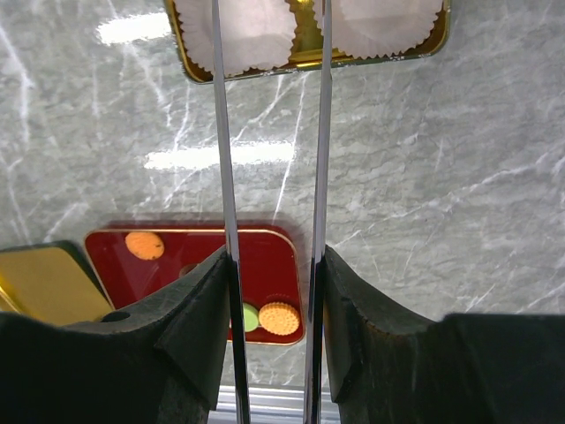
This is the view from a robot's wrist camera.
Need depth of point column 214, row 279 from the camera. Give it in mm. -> That's 105 mm.
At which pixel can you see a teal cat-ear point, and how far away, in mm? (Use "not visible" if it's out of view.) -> not visible
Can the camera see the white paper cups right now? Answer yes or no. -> yes
